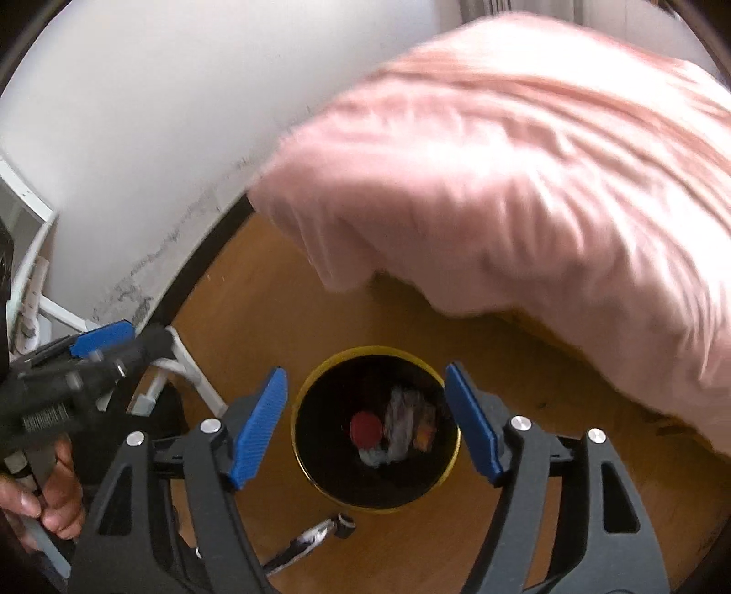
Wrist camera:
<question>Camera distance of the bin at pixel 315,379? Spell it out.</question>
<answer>Forty-one centimetres</answer>
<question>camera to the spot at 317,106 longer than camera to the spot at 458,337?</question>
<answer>Yes</answer>
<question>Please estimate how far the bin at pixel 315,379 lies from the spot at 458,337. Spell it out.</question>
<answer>Thirty-six centimetres</answer>
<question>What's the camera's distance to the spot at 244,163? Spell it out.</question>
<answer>Ninety centimetres</answer>
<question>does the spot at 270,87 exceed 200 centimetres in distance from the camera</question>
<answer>No</answer>
